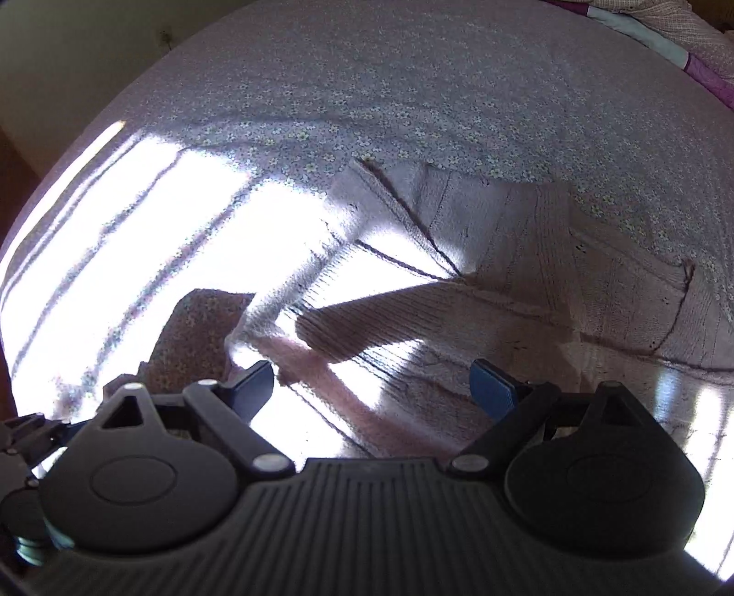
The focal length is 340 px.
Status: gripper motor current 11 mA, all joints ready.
Input: distance camera point column 374, row 267
(Unit: cm)
Output: 23.6
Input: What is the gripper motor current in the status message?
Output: The gripper motor current is 11 mA.
Input: depth of point column 594, row 347
(Unit: cm)
Output: 19.5
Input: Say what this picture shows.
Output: A black two-fingered gripper is held over a pale pinkish knitted garment on a surface covered with small-flowered fabric.
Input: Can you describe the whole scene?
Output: A knitted garment lies on a cloth with a small floral print, with a dark gripper across the bottom of the view. Bright sunlight falls in streaks on the left and across parts of the garment, while the rest is in shade. More fabric, including some purple and pale pieces, can be seen in the top right corner.
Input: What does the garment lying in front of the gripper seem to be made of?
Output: It seems to be made of a soft knitted fabric.
Input: Tell me if point column 151, row 230 is nearer to the camera than 20 centimeters.
Output: no
Input: Camera distance of the pale pink knitted cardigan seen at column 528, row 256, in cm?
Output: 22.7
